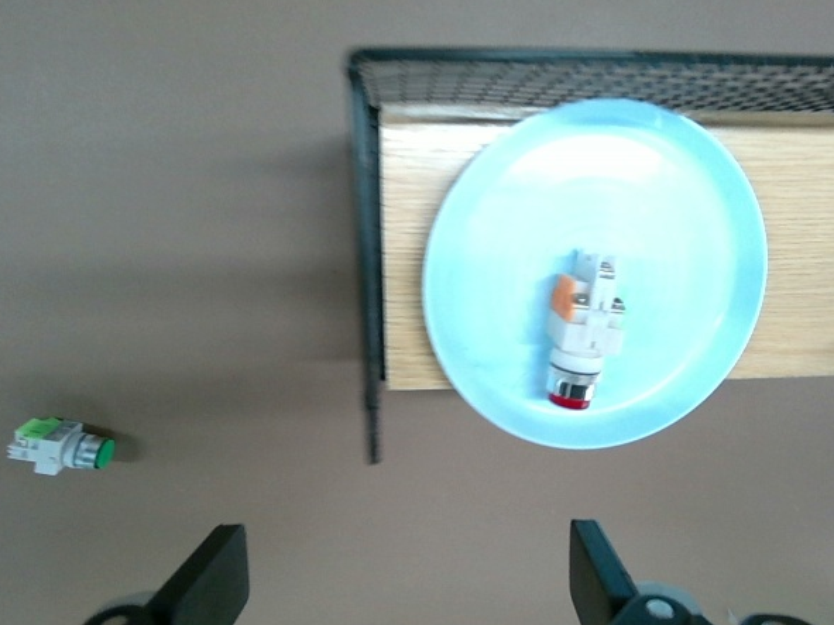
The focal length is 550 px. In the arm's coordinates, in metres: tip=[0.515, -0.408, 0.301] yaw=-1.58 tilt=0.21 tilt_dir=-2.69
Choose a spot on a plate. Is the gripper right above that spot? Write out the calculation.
Plate: pixel (625, 179)
Where the gripper would land: (402, 368)
Gap right in the picture ≈ 0.121 m
Gap up in the picture ≈ 0.100 m
Picture right, in the arm's axes = (cos(yaw), sin(yaw)) = (cos(-1.58), sin(-1.58)) = (-0.009, -1.000)
Picture up, in the arm's axes = (-sin(yaw), cos(yaw)) = (1.000, -0.009)
Move = gap right × picture right + gap up × picture up = 0.121 × (-0.009, -1.000) + 0.100 × (1.000, -0.009) = (0.099, -0.122) m
Target = tip + move = (0.515, -0.408) + (0.099, -0.122) = (0.614, -0.530) m
Length of the move = √(0.099² + (-0.122)²) = 0.157 m
Lined up (within 0.02 m)? 0.157 ≥ 0.02, so no
